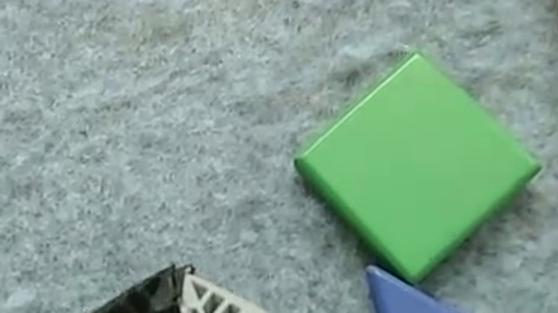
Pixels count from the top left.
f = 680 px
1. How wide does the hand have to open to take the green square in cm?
3.6 cm
